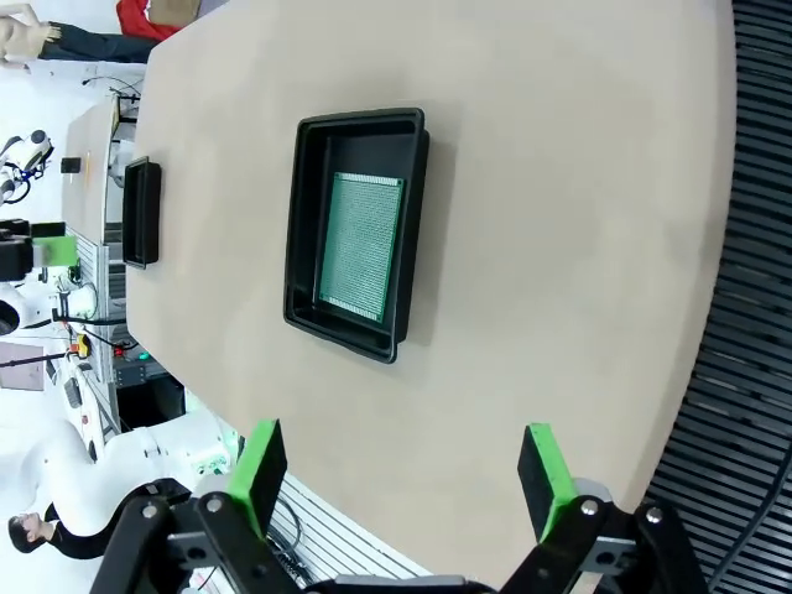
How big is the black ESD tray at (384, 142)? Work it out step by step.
Real size ≈ 18.9 cm
Edges: (342, 344), (365, 112)
Size in the image = √((365 - 342)² + (344 - 112)²) = 233 px
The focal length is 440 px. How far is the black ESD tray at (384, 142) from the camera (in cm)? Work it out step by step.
Distance from the camera = focal length · real size / size in the image = 440 · 18.9 / 233 = 35.7 cm
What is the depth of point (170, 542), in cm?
8.4
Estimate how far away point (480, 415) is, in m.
0.324
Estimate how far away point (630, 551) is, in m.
0.083
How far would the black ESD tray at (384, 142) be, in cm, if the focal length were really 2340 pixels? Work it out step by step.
Distance from the camera = focal length · real size / size in the image = 2340 · 18.9 / 233 = 189.8 cm
